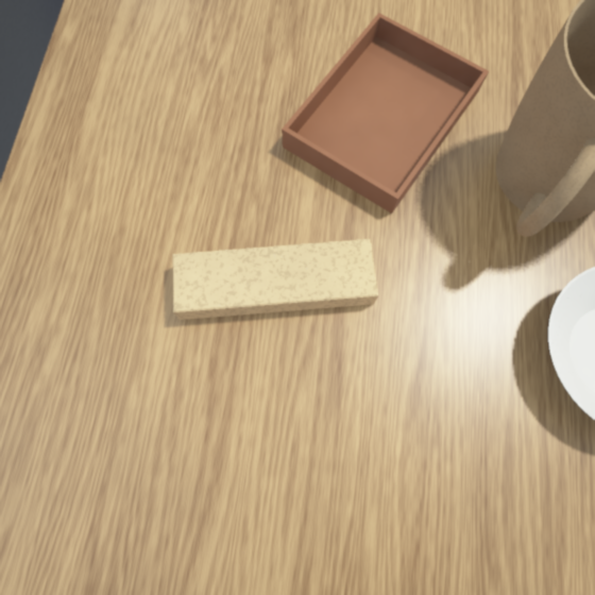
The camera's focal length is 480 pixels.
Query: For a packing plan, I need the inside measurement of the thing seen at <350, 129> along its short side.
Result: ~8.3 cm
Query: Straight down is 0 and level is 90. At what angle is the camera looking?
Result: ~17°
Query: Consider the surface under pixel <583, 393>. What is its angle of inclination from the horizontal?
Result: ~43°
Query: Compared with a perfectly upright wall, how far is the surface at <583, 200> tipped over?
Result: ~6°
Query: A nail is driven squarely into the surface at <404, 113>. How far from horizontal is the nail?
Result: ~90°
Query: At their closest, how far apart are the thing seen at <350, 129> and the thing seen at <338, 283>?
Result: ~3.1 cm
